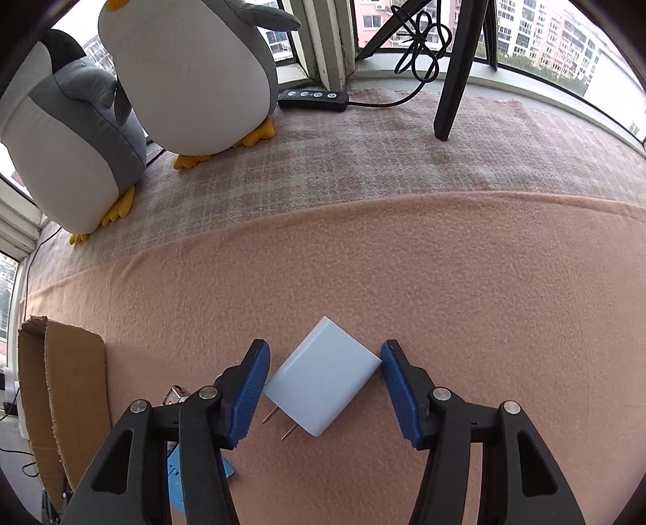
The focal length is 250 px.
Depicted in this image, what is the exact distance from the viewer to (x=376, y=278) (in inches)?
5.36

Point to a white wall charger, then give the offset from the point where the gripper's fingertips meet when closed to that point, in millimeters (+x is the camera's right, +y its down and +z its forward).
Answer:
(323, 375), offset (-2, 5, -26)

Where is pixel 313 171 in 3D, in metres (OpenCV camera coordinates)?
(-0.008, -0.079, 0.170)

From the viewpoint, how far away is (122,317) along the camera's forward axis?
156 mm

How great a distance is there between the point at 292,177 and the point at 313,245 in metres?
0.06

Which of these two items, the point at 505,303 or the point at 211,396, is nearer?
the point at 211,396

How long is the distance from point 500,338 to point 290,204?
157 millimetres

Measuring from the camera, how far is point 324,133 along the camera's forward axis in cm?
18.2

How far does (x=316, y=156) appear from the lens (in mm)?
174

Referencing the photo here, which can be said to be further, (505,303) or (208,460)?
(505,303)

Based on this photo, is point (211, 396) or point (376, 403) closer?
point (211, 396)

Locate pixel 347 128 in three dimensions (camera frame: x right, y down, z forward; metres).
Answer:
(0.019, -0.127, 0.180)

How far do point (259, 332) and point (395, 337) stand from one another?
7.4cm

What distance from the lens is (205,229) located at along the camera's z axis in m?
0.17

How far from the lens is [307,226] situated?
0.15 meters

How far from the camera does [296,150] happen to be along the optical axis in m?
0.18

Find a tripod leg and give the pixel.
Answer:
(456, 72)

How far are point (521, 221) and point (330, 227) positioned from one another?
0.448 feet

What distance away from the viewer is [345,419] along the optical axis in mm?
115
